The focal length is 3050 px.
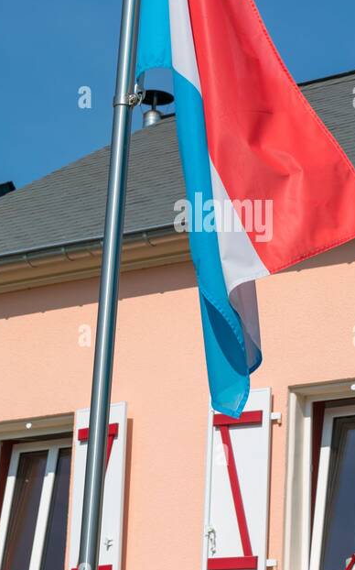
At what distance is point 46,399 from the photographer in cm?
2199

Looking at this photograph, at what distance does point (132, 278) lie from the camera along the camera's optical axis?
865 inches

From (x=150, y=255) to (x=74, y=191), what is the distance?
570 centimetres

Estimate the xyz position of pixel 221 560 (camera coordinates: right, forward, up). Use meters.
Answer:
(0.28, 19.43, -1.75)

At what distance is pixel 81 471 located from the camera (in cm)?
2098

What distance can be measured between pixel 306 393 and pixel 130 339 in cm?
202

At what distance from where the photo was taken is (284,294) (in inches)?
804

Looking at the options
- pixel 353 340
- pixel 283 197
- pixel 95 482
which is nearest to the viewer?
pixel 95 482

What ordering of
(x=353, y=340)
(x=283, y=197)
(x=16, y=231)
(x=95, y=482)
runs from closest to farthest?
(x=95, y=482)
(x=283, y=197)
(x=353, y=340)
(x=16, y=231)

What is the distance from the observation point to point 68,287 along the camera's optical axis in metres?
22.5

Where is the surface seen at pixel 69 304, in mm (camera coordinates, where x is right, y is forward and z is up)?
(-788, 22344, -144)

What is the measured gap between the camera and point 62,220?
24.6 metres

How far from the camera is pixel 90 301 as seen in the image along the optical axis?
22154 mm

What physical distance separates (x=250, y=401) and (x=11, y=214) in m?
7.31

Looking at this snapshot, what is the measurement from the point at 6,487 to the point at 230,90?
959 centimetres

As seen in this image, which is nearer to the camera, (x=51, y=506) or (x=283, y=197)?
(x=283, y=197)

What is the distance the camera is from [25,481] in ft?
74.1

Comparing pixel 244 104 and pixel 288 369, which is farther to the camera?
pixel 288 369

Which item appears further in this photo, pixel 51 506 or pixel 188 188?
pixel 51 506

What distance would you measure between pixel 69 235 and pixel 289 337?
129 inches

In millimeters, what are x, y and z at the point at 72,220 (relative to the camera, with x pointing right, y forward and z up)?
(-836, 24324, 515)

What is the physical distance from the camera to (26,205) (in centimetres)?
2741

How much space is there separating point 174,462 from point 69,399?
1450 millimetres
